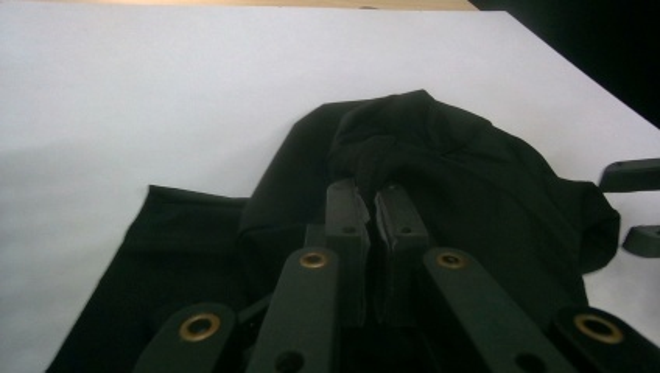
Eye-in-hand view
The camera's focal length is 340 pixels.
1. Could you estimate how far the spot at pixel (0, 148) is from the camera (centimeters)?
16.3 centimetres
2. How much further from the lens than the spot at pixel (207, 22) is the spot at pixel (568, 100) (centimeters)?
12.7 centimetres
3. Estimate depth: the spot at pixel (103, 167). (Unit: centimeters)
17.3 centimetres
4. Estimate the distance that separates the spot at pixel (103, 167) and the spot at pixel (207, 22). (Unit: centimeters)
16.2 centimetres
